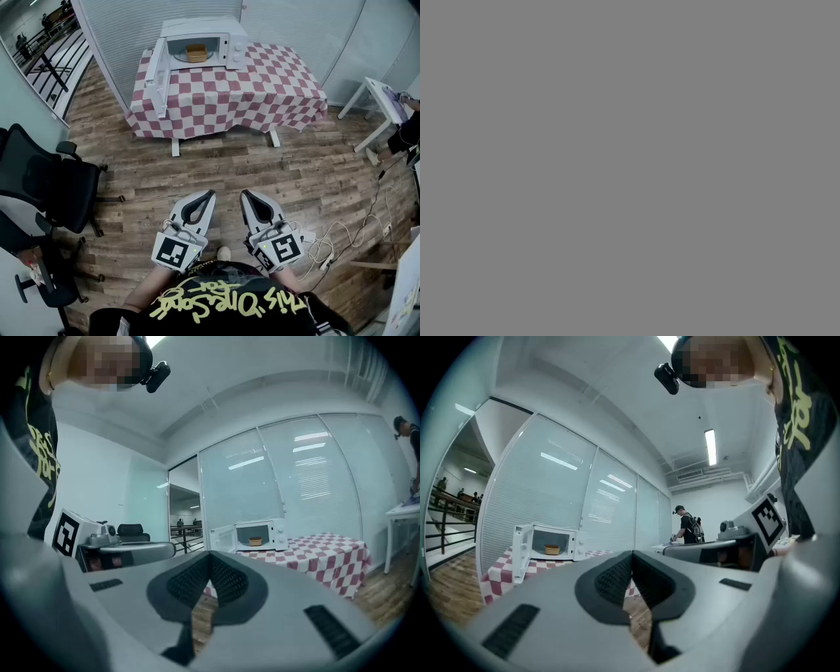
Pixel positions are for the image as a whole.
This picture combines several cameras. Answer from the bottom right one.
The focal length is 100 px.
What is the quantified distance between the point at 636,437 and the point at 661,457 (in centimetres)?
112.4

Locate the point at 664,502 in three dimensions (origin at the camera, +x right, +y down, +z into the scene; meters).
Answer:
(1.064, -0.057, 3.154)

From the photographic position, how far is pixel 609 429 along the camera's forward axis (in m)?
1.690

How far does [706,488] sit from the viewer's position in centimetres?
311.0

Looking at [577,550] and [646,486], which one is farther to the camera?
[646,486]

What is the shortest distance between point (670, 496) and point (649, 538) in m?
2.225

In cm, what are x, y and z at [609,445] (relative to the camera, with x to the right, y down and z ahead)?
(-42.2, -110.7, 164.6)

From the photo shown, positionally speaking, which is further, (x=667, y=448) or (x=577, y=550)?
(x=667, y=448)

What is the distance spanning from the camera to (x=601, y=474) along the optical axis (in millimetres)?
1456

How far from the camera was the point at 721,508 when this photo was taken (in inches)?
103.79

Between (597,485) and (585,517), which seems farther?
(597,485)

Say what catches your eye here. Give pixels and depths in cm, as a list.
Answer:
- tan container (552, 549): 56.2 cm

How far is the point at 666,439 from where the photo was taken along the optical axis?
2.285 m

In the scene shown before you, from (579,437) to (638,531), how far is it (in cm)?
190.3

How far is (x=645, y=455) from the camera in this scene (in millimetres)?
2636

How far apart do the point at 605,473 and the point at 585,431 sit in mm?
771

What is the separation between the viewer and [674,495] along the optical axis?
3752 millimetres

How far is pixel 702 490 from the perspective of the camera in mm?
3176
